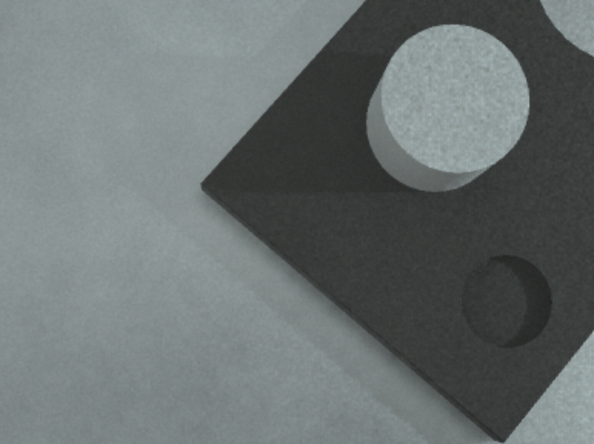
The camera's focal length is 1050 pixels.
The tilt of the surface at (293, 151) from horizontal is 0 degrees.
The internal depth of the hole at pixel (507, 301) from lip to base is 0.4 cm.
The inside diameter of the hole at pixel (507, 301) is 2.3 cm.
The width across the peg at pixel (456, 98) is 3.3 cm.
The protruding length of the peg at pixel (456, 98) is 2.7 cm.
